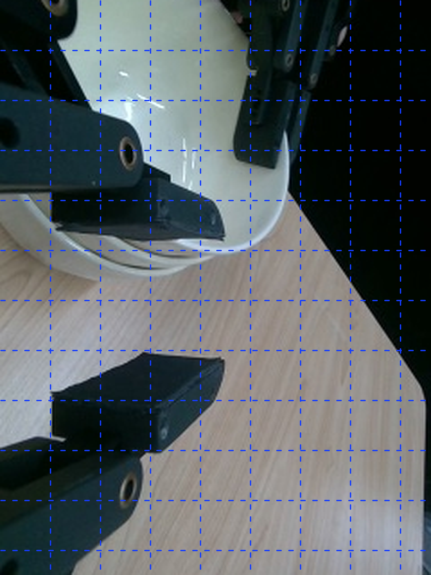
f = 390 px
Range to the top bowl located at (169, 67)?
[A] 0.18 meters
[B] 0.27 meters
A
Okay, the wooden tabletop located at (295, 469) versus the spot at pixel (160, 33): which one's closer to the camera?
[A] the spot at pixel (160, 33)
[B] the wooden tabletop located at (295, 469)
A
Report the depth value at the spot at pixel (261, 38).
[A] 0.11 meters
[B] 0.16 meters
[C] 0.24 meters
B
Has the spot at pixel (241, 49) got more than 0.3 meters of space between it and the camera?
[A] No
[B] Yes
A
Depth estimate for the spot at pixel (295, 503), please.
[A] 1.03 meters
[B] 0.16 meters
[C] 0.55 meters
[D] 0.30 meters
D
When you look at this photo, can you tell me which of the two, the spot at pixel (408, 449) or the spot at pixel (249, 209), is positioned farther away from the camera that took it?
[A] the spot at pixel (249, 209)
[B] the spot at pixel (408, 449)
B
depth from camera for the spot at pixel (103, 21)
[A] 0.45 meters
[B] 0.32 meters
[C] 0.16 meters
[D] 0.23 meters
C
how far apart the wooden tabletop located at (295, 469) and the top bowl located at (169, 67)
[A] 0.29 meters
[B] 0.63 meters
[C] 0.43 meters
A
